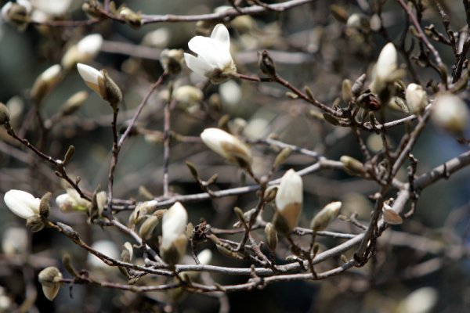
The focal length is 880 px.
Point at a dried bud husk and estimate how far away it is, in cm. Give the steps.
Location: (50, 282)
Edges: (50, 266), (51, 300)
Size in pixels = √((51 − 50)² + (300 − 266)²) = 34 px
Actual size ≈ 2.6 cm
Distance = focal length × actual size / size in pixels = 880 × 2.6 / 34 = 67.3 cm
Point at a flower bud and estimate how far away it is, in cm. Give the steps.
Location: (174, 234)
Edges: (170, 264), (177, 202)
Size in pixels = √((177 − 170)² + (264 − 202)²) = 62 px
Actual size ≈ 4.4 cm
Distance = focal length × actual size / size in pixels = 880 × 4.4 / 62 = 62.5 cm
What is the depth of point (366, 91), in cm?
65.8
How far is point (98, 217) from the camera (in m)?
0.673
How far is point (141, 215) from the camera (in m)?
0.695
